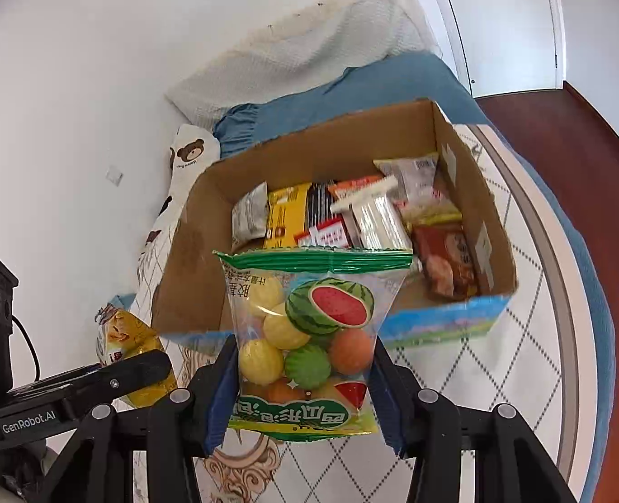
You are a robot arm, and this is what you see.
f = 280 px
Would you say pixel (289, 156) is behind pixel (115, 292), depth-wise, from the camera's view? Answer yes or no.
no
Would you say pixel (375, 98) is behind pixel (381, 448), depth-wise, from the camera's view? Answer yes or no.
yes
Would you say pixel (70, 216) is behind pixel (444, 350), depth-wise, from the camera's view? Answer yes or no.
yes
